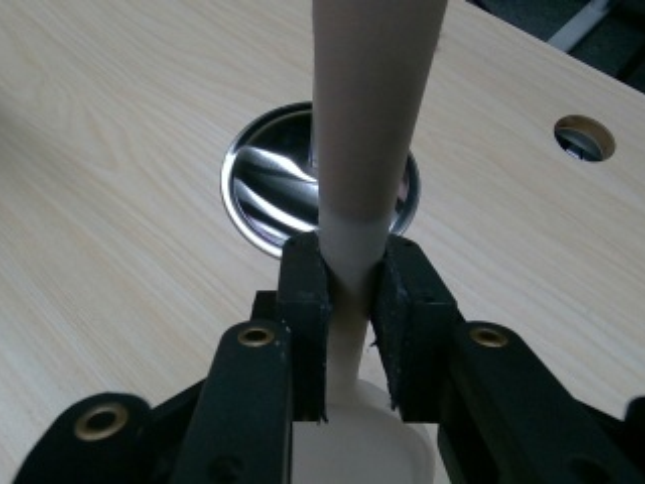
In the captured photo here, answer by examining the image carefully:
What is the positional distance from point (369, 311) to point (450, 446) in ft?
0.127

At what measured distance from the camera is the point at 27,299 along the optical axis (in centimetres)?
27.8

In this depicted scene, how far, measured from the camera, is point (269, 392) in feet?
0.198

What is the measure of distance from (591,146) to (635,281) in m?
0.130

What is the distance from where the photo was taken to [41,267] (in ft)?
0.948

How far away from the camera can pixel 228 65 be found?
0.387 metres

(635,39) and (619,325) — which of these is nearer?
(619,325)

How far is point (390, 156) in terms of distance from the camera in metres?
0.067

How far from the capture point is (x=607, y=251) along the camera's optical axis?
1.054ft

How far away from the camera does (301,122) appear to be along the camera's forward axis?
0.354 meters

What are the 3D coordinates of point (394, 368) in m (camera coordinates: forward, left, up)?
(0.083, -0.013, -0.024)

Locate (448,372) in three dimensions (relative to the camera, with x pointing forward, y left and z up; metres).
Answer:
(0.078, -0.022, -0.023)

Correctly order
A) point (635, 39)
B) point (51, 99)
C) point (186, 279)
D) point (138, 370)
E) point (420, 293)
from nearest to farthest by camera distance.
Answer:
point (420, 293), point (138, 370), point (186, 279), point (51, 99), point (635, 39)

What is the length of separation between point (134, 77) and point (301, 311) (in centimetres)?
37.0

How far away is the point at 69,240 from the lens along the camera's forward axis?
29.9 cm

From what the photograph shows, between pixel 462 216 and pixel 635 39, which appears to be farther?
pixel 635 39

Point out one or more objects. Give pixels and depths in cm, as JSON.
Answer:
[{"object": "spatula handle", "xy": [367, 122], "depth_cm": 6.1}]

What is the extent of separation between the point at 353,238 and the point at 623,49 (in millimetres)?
1781
